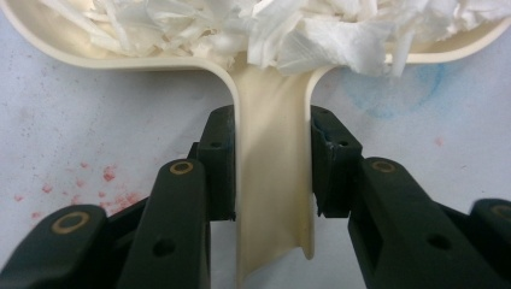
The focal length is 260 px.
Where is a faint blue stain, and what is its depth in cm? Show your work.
Location: (389, 98)
Edge pixels: (347, 96), (436, 89)
Size in the image = √((436 − 347)² + (96 − 89)²) = 89 px
Actual size ≈ 4.0 cm
Distance = focal length × actual size / size in the image = 260 × 4.0 / 89 = 11.7 cm
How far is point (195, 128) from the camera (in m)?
0.110
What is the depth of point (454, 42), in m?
0.092
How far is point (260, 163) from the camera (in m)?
0.099
